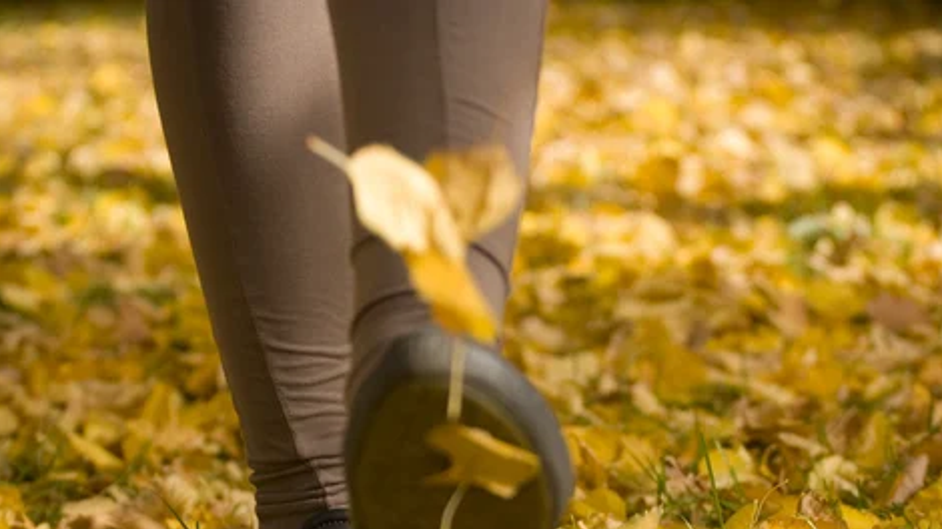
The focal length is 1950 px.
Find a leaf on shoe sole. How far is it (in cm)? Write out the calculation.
Pixel: (482, 459)
Edge pixels: (427, 441), (532, 477)
Apparent size = √((532 − 427)² + (477 − 441)²) = 111 px
Real size ≈ 4.5 cm
Distance = focal length × real size / apparent size = 1950 × 4.5 / 111 = 79.1 cm
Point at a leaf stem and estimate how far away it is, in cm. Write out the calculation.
Pixel: (455, 381)
Edge pixels: (453, 421), (459, 337)
Apparent size = √((459 − 453)² + (421 − 337)²) = 84 px
Real size ≈ 3.4 cm
Distance = focal length × real size / apparent size = 1950 × 3.4 / 84 = 78.9 cm
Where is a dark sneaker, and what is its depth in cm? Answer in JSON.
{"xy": [403, 509], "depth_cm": 82.2}
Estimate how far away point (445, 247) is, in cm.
75.7
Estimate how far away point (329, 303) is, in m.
1.06
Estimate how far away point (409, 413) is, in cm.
79.3
